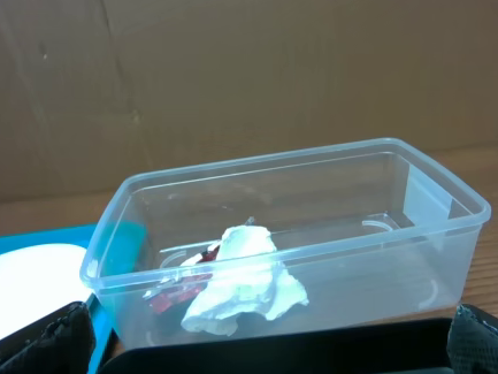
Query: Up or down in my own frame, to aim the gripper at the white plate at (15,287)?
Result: You'd move down.
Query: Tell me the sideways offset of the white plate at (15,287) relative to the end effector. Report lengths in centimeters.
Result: For the white plate at (15,287): 27.3 centimeters left.
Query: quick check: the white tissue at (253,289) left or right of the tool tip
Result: Left!
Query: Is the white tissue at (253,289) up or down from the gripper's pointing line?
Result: It's down in the gripper's frame.
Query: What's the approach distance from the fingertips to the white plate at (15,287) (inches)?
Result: 9.5 inches more.
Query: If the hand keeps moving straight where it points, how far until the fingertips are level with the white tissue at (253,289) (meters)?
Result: That'd be 0.156 meters.
